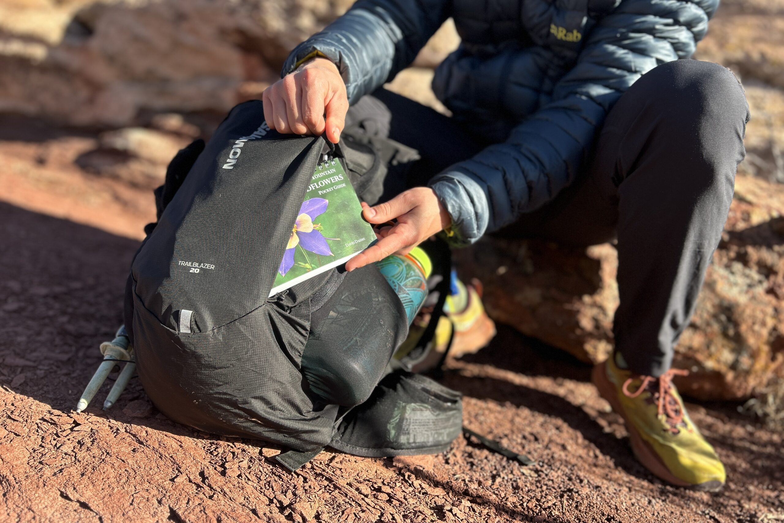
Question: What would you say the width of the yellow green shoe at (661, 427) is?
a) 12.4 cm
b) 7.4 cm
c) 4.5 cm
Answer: a

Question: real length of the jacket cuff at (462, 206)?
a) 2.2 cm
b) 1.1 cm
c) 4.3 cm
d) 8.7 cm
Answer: d

